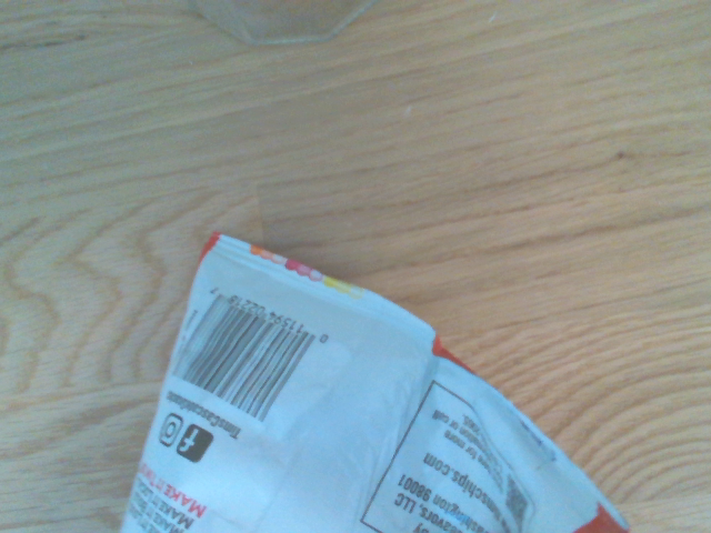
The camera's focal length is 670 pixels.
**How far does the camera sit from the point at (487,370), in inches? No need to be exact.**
roughly 7 in

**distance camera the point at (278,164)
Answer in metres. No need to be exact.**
roughly 0.20 m

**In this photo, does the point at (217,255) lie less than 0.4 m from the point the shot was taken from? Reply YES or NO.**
YES

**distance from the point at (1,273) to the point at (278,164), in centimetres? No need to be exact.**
roughly 9 cm

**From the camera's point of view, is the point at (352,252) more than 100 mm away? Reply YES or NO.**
YES

